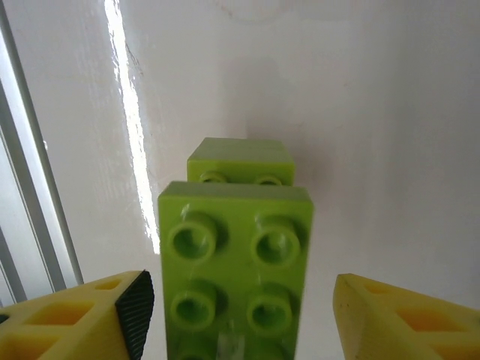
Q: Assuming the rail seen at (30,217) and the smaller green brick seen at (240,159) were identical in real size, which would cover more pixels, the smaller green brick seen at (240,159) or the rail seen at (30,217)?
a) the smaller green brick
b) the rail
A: a) the smaller green brick
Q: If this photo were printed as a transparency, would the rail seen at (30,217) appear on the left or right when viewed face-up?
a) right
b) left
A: b) left
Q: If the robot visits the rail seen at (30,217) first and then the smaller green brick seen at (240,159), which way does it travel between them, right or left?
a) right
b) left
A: a) right
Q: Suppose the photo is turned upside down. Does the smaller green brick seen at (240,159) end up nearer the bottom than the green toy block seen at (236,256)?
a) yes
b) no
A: a) yes
